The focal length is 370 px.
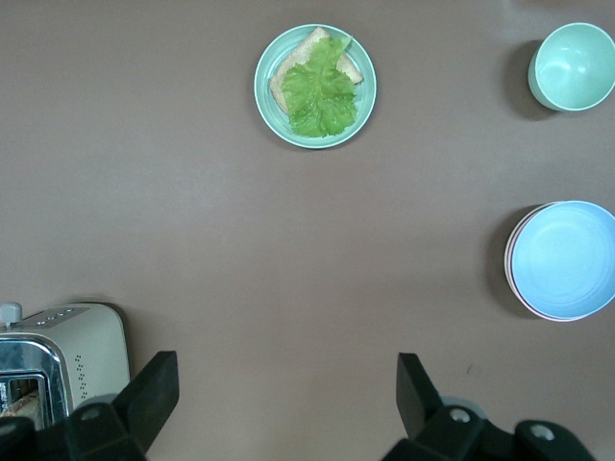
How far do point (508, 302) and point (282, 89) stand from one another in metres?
0.53

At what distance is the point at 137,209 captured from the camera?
631 mm

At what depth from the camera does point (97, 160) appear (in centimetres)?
62.4

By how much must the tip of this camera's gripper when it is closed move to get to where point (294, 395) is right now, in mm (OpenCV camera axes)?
(-18, 223, 495)

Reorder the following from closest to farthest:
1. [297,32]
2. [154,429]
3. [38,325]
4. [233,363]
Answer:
[154,429] → [38,325] → [297,32] → [233,363]

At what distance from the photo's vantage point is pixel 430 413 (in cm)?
11.2

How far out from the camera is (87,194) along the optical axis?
0.63 meters

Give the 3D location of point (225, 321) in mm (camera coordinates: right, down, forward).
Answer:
(-148, 151, 647)

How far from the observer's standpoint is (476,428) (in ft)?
0.32

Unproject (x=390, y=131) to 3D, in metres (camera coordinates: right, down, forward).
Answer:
(0.136, -0.176, 0.633)

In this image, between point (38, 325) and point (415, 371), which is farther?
point (38, 325)

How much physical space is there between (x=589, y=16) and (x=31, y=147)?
0.97 meters

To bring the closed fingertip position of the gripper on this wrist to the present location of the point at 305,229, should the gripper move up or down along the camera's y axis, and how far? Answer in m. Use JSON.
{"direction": "up", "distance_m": 0.072}

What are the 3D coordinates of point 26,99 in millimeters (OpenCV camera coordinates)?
(-472, -225, 614)

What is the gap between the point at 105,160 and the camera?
62.4 cm

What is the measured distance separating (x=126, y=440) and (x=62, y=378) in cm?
48.5

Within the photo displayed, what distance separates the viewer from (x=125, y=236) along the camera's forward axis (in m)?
0.63

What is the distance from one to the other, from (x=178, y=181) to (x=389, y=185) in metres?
0.36

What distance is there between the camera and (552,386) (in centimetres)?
67.2

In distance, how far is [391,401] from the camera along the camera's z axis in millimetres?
665

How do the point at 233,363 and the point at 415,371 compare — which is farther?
the point at 233,363

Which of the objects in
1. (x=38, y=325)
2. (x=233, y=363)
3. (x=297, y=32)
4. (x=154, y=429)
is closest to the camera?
(x=154, y=429)

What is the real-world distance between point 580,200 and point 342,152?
0.43 meters

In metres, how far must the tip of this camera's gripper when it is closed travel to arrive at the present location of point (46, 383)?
0.46

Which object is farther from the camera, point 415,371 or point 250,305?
point 250,305

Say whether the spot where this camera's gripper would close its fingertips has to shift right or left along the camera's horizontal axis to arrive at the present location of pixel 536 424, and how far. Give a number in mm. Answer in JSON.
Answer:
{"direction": "right", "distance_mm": 70}

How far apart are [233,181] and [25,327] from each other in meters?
0.36
